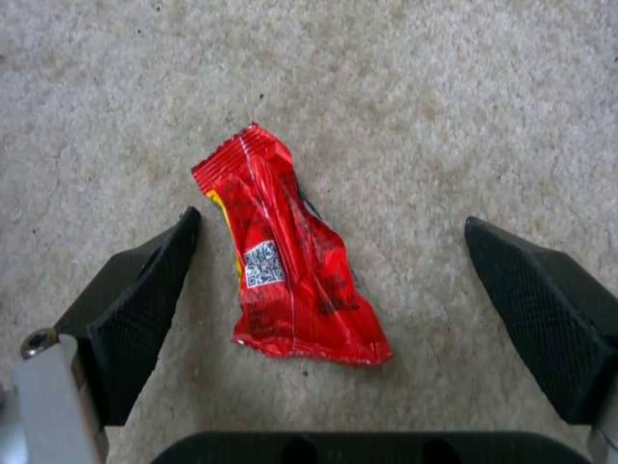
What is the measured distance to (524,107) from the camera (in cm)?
14.1

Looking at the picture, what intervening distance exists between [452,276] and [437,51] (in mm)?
83

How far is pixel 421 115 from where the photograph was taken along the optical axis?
0.453 feet

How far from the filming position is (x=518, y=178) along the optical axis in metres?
0.131

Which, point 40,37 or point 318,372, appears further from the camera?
point 40,37

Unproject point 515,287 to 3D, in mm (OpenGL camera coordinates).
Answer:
(62, -12, -93)

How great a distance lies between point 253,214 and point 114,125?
0.074 metres

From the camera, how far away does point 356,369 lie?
0.110m

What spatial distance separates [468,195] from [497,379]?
54 millimetres

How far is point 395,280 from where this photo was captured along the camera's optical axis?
0.119 meters

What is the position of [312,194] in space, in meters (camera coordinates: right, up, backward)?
(0.001, 0.012, -0.127)

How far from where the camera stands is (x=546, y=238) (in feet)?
0.408

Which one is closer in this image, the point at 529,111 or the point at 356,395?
the point at 356,395

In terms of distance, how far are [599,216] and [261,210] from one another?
0.138 m

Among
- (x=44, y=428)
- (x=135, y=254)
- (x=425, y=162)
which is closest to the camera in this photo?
(x=44, y=428)

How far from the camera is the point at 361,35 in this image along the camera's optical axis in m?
0.149

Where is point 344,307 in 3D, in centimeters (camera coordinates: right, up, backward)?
(1.2, -1.8, -10.5)

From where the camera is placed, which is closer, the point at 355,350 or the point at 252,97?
the point at 355,350

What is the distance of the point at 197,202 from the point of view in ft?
0.409

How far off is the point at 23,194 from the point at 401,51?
0.551 feet

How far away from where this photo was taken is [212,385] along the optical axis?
108mm

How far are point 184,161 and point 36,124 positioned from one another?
0.215ft

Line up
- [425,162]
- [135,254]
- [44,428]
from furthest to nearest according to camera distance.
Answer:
[425,162] → [135,254] → [44,428]
